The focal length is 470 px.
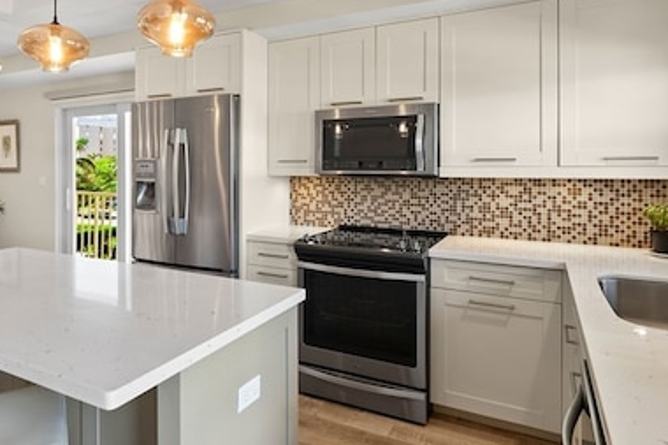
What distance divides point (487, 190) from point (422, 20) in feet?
3.71

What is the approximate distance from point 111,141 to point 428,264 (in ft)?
11.9

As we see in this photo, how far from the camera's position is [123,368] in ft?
3.43

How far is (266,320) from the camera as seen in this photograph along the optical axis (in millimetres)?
1491

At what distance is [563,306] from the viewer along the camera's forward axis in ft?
7.86

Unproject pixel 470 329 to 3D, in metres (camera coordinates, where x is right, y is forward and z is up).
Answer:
(0.69, 2.57, -0.54)

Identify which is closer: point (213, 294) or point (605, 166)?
point (213, 294)

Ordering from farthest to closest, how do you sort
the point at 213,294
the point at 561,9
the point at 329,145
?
the point at 329,145 → the point at 561,9 → the point at 213,294

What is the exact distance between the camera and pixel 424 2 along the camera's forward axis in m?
2.56

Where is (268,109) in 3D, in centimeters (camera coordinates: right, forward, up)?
(-48, 324, 81)

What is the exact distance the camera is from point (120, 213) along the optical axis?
4531 mm

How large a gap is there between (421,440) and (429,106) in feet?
5.90

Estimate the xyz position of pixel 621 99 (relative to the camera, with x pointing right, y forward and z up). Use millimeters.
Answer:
(1435, 2484, 635)

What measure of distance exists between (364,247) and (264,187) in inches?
37.9

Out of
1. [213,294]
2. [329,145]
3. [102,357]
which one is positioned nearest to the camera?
[102,357]

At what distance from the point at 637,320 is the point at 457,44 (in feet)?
5.40

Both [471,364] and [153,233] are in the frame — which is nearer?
[471,364]

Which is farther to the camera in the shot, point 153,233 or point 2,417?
point 153,233

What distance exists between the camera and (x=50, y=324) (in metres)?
1.31

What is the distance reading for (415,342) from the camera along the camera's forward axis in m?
2.61

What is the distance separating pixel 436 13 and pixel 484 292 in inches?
63.1

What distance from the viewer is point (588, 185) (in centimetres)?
286

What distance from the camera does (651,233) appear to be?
8.67 feet
